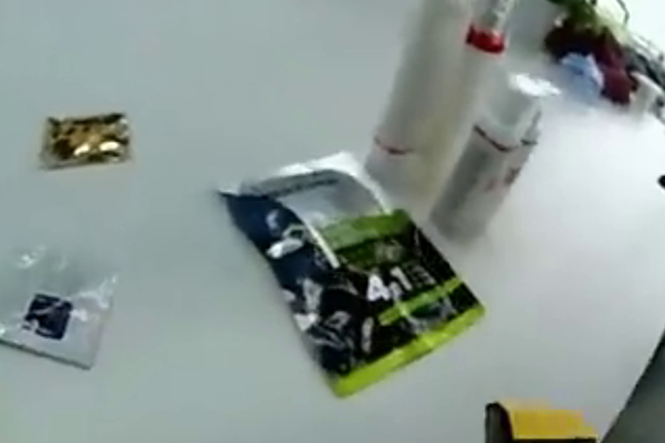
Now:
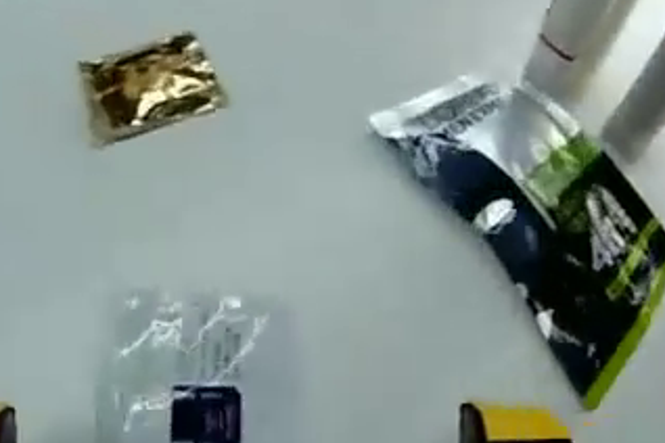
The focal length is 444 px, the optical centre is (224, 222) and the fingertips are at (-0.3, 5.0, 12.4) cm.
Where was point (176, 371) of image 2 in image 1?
[41, 287]
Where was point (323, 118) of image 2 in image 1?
[189, 177]
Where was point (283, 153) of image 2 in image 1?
[153, 193]
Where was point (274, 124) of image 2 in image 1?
[155, 176]
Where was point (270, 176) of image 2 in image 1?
[140, 204]
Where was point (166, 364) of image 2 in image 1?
[37, 283]
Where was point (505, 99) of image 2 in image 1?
[334, 179]
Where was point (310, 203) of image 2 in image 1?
[158, 223]
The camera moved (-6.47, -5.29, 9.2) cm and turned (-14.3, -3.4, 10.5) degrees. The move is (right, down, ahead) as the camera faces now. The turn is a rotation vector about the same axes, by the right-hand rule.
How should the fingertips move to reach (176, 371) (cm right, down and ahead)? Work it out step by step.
Match in image 1: (41, 287)
Lens distortion: noticeable, but triangulation still works here
Corrected for the turn = (41, 287) rotated by (14.3, 3.4, -10.5) degrees = (78, 205)
Shift in y = 205 - 371 = -166 px
Pixels from centre = 205 - 222 = -17 px
Depth = (focal length * move down - pixels from centre * move ahead) / shift = (444 * (-5.29) - (-17) * 9.2) / (-166) = (-2348.76 - (-156.4)) / (-166) = -2192.36 / (-166) = 13.2 cm
Right of the camera ≈ -1.5 cm
Down from the camera ≈ 4.6 cm
From the fingertips = (right, down, depth) - fingertips = (-1.5, 4.6, 13.2) - (-0.3, 5.0, 12.4) = (-1.2, -0.4, 0.8) cm
Between the fingers? maybe
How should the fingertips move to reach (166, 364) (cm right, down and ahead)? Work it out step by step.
Match in image 1: (37, 283)
Lens distortion: noticeable, but triangulation still works here
Corrected for the turn = (37, 283) rotated by (14.3, 3.4, -10.5) degrees = (73, 202)
Shift in y = 202 - 364 = -162 px
Pixels from centre = 202 - 222 = -20 px
Depth = (focal length * move down - pixels from centre * move ahead) / shift = (444 * (-5.29) - (-20) * 9.2) / (-162) = (-2348.76 - (-184)) / (-162) = -2164.76 / (-162) = 13.4 cm
Right of the camera ≈ -1.8 cm
Down from the camera ≈ 4.5 cm
From the fingertips = (right, down, depth) - fingertips = (-1.8, 4.5, 13.4) - (-0.3, 5.0, 12.4) = (-1.5, -0.5, 1.0) cm
Between the fingers? maybe
